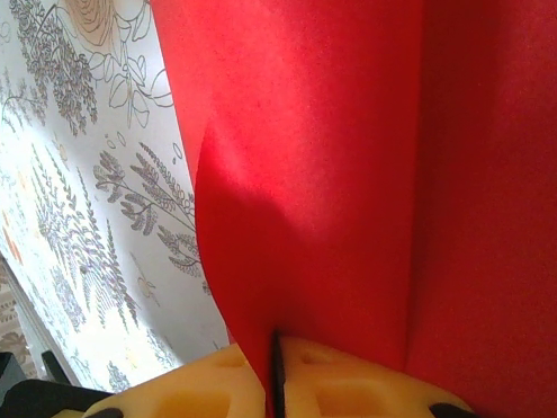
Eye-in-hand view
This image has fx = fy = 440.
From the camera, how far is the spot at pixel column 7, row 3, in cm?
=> 18.2 cm
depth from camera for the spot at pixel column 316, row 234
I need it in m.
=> 0.071 m
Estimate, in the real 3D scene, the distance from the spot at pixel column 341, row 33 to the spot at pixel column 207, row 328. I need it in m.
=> 0.097 m
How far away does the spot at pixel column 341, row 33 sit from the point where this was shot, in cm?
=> 5.5 cm
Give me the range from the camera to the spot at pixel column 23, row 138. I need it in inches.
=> 9.5 in
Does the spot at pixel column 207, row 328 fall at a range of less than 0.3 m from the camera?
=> yes
